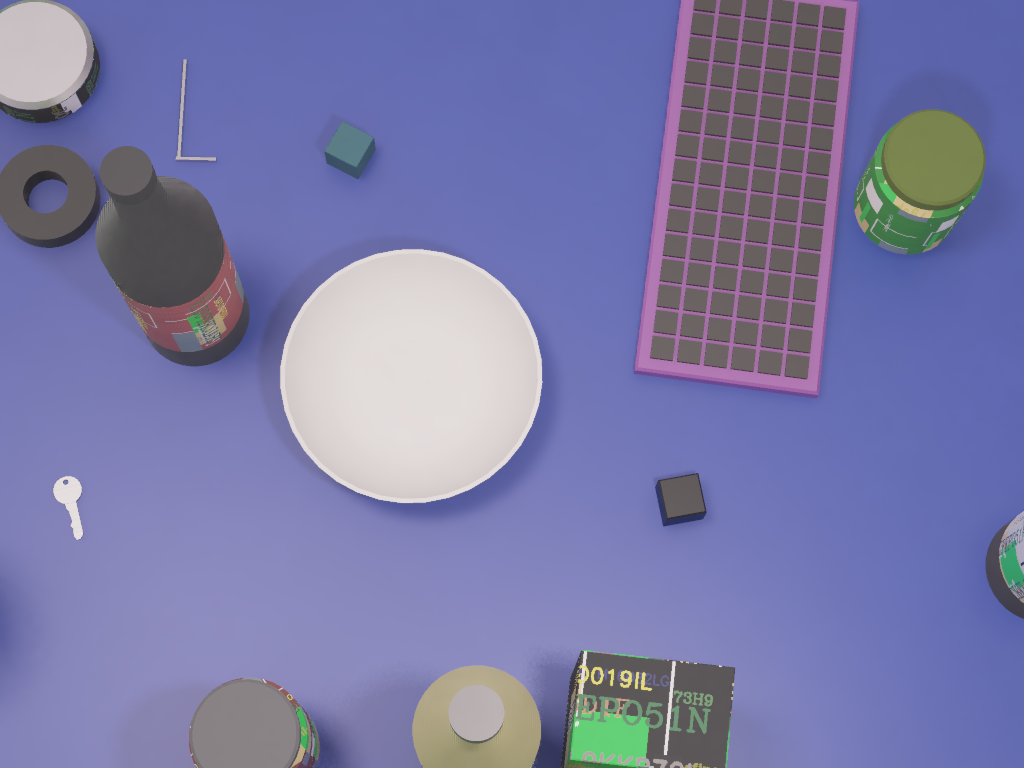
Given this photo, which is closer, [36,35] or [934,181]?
[934,181]

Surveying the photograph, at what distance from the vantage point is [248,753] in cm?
127.6

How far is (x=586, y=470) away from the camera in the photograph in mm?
1455

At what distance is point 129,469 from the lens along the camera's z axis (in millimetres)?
1451

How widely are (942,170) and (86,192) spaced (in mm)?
597

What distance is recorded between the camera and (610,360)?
1475 mm

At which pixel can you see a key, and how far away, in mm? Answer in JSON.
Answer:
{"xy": [70, 501], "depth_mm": 1441}

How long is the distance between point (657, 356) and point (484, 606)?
0.696 ft

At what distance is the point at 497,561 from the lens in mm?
1439

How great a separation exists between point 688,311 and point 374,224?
0.234 meters

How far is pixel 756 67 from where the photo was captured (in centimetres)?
151.5

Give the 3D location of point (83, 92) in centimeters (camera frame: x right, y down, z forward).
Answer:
(-30.8, -21.0, 149.7)

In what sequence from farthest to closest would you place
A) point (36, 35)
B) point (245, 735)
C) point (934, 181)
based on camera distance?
point (36, 35) → point (934, 181) → point (245, 735)

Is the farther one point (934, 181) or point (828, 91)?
point (828, 91)

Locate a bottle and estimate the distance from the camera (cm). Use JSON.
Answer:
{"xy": [476, 721], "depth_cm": 111.4}

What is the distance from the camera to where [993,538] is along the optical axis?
144.3cm

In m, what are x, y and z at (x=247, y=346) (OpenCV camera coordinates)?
(-0.187, -0.027, 1.473)

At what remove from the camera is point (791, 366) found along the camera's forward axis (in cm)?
145.8

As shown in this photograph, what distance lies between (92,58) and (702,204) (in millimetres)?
449
